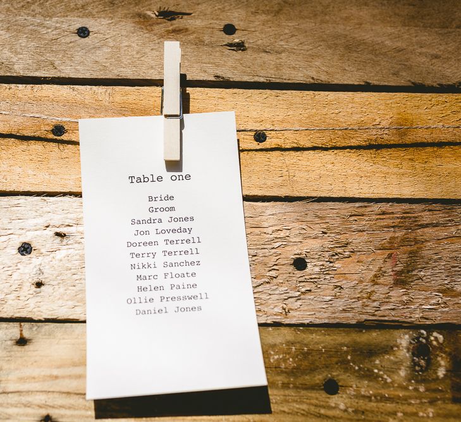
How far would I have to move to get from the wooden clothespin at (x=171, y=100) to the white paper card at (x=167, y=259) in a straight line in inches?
approx. 3.8 inches
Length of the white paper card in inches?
approx. 6.5 inches
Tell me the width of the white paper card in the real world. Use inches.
approx. 3.8 inches
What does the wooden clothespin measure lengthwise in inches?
approx. 2.8 inches
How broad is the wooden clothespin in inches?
approx. 0.5 inches
